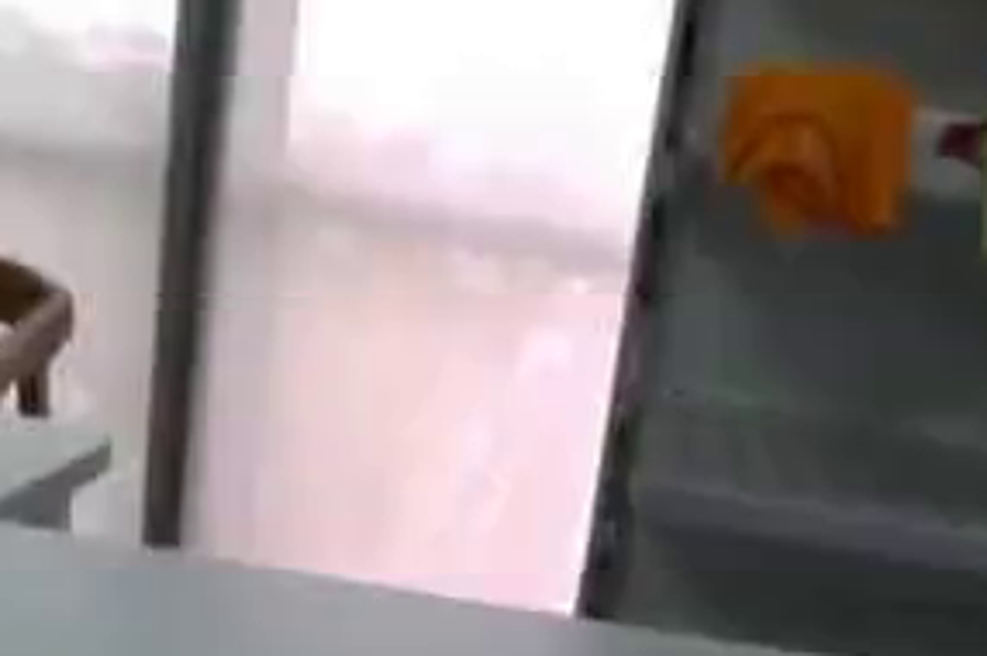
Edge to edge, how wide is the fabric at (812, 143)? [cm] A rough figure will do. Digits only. 18
